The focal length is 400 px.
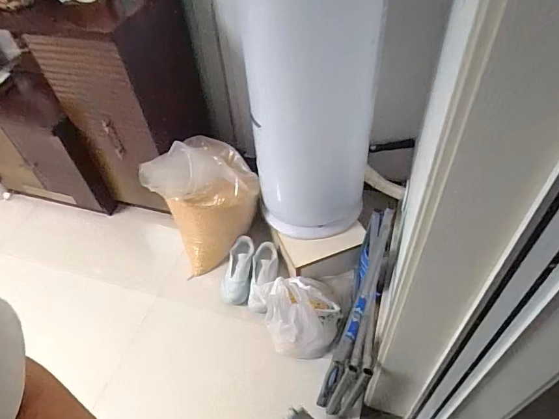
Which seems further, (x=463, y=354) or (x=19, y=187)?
(x=19, y=187)

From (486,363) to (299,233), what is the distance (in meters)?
0.78

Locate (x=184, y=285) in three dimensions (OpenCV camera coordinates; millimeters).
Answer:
(-372, 300, 1569)

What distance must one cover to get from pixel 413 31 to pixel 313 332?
94.8 cm

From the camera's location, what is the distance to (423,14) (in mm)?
1111

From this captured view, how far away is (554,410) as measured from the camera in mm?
1122

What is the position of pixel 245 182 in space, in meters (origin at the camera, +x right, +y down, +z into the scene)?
(-0.121, -0.094, 1.402)

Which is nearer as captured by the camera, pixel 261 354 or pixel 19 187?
pixel 261 354

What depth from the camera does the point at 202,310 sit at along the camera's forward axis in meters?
1.50

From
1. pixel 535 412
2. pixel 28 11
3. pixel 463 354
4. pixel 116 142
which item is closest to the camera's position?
pixel 463 354

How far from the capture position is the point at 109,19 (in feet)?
4.24

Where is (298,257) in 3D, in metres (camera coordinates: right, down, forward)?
(0.072, 0.183, 1.529)

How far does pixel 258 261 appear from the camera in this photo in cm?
149.0

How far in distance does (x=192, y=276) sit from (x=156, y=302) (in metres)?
0.18

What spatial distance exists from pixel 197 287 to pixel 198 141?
0.56m

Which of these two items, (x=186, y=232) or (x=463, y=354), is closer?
(x=463, y=354)

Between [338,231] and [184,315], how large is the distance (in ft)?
2.17

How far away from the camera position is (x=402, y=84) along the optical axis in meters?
1.34

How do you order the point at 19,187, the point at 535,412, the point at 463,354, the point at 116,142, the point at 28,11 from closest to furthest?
the point at 463,354 < the point at 535,412 < the point at 28,11 < the point at 116,142 < the point at 19,187

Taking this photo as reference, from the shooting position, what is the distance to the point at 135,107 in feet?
4.51

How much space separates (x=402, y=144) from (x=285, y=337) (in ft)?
2.77

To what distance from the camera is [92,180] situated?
1707 millimetres

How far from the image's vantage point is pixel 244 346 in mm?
1389
